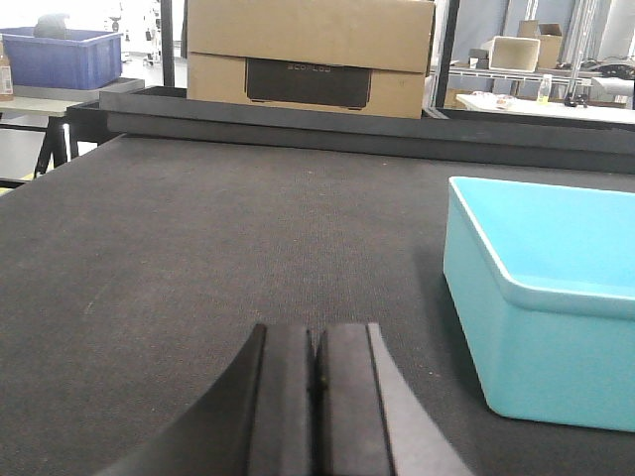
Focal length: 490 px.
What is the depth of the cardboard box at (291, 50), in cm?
95.2
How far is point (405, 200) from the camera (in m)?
0.728
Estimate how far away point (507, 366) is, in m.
0.312
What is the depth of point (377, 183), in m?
0.801
